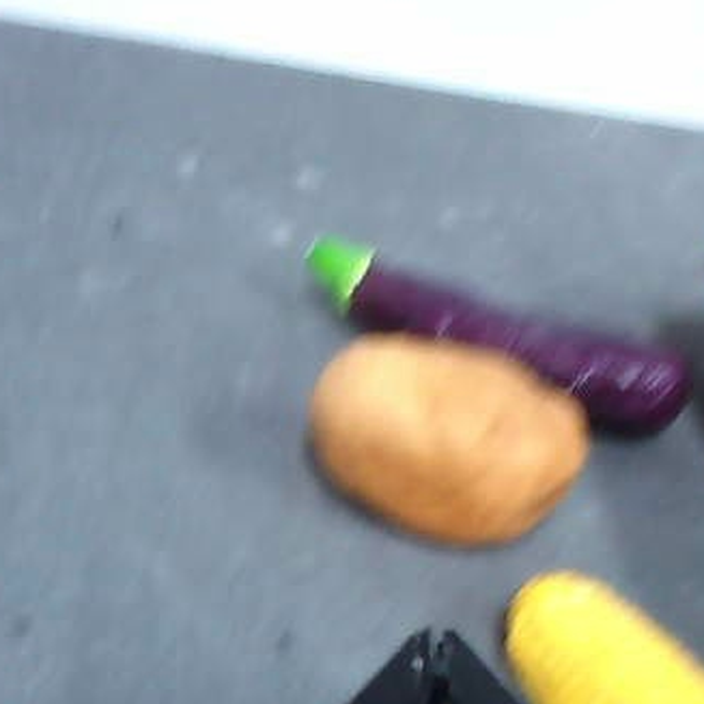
Q1. Which way, left or right in the image, would the potato be shoved if the eggplant were pushed straight into it?
A1. Left.

Q2. If a zoomed-in crop is centered on the potato and I want it on the eggplant instead, which way do I slide the crop, right or left?
A2. Right.

